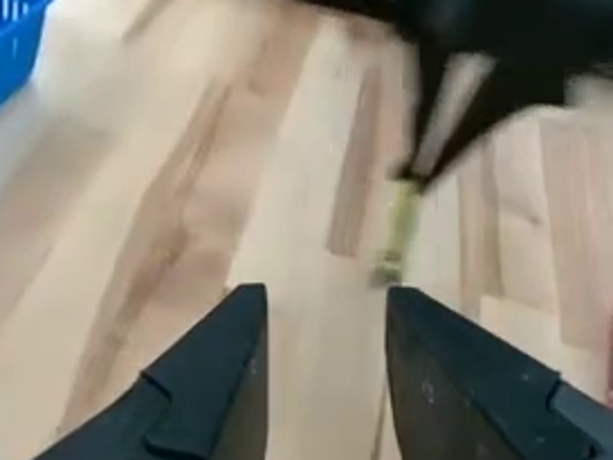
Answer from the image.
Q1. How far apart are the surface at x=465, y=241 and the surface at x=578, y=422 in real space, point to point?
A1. The segment joining the surface at x=465, y=241 and the surface at x=578, y=422 has a length of 36 cm.

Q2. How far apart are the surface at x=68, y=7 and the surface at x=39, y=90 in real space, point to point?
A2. The segment joining the surface at x=68, y=7 and the surface at x=39, y=90 has a length of 11 cm.

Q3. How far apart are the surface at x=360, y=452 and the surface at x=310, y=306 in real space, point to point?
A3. The segment joining the surface at x=360, y=452 and the surface at x=310, y=306 has a length of 8 cm.

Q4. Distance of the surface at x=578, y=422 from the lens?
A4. The range from the camera to the surface at x=578, y=422 is 7 cm.

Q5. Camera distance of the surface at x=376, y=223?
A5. Looking through the camera, the surface at x=376, y=223 is about 42 cm away.

